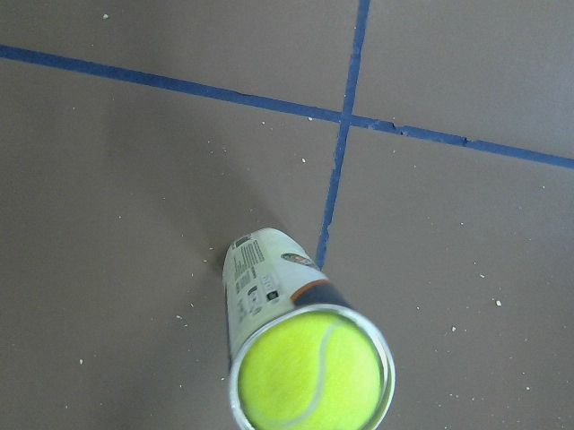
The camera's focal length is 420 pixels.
1. In three-dimensional space, how far apart are pixel 431,141 and pixel 194,79?
Estimated: 0.230m.
2. I'm wondering how far pixel 273,301 is from pixel 534,35.
About 0.382m.
3. Measure pixel 326,129 to pixel 456,325, straight line.
They're about 0.252m apart.
4. Give me the depth of pixel 431,141.
0.405m or so.
